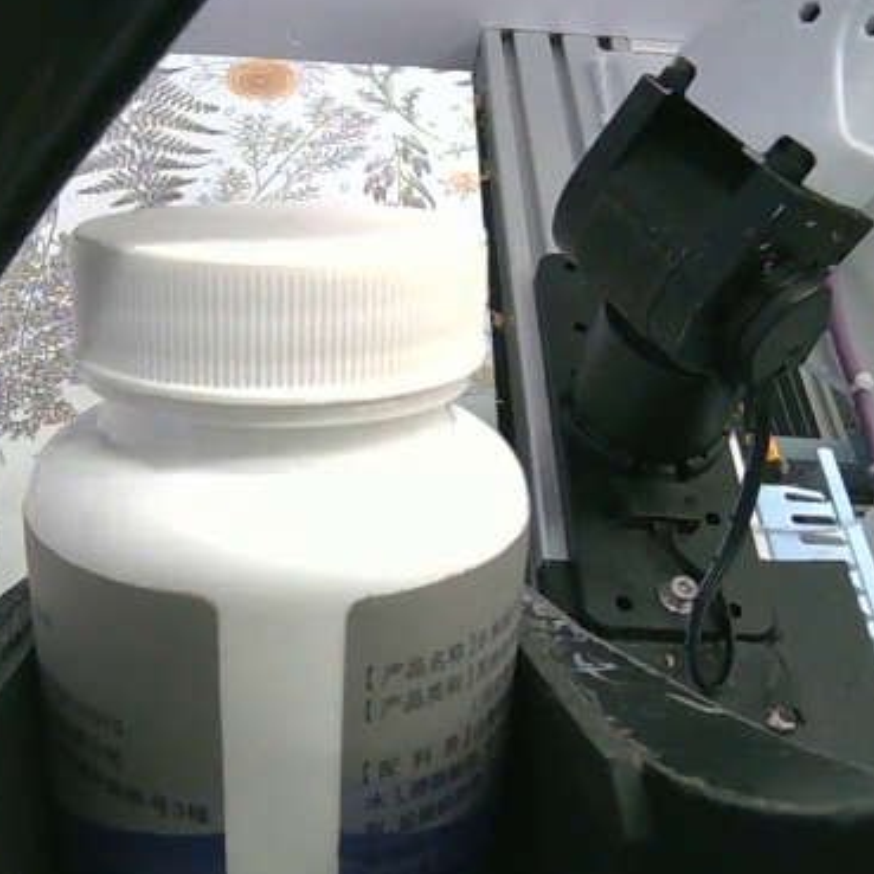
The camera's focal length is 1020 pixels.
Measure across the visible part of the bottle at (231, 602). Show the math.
True size ≈ 4.5 cm
Opposite edges: (31, 602), (519, 602)
Size in pixels = 519 - 31 = 488 px
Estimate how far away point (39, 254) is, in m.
0.491
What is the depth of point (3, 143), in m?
0.075
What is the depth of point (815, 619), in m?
0.374
